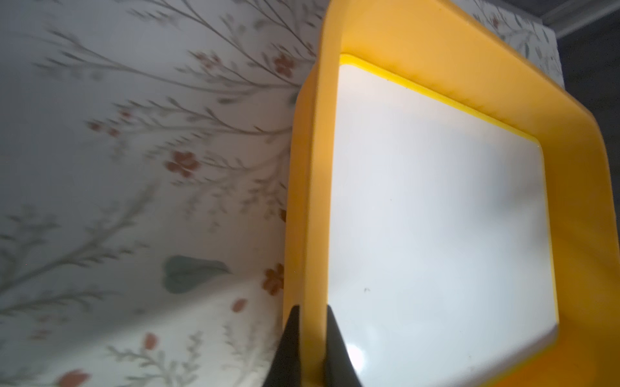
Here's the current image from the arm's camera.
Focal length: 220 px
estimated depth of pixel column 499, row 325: 0.16 m
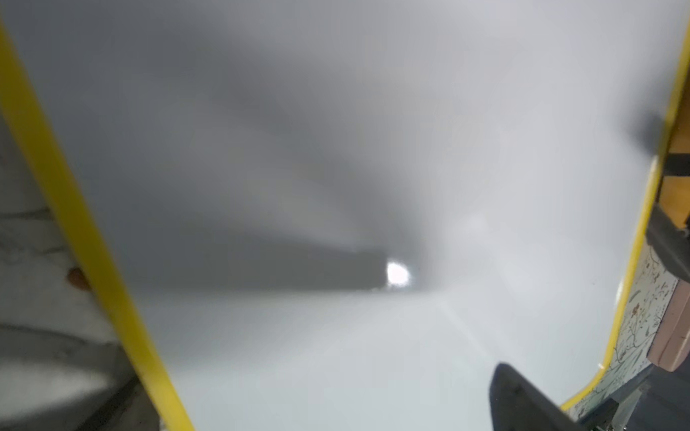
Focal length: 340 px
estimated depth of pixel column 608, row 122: 0.13 m
